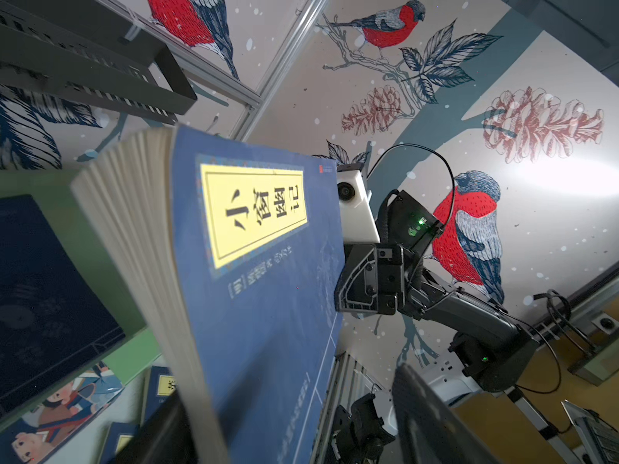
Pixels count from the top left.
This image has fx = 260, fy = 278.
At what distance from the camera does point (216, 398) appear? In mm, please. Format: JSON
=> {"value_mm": 76}
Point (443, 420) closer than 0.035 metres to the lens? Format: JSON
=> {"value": false}
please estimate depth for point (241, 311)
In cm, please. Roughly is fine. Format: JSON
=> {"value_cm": 9}
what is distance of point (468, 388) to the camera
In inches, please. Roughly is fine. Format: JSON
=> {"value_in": 19}
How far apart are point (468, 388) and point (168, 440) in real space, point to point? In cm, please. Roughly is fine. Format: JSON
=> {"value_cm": 58}
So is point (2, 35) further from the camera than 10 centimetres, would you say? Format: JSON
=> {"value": true}
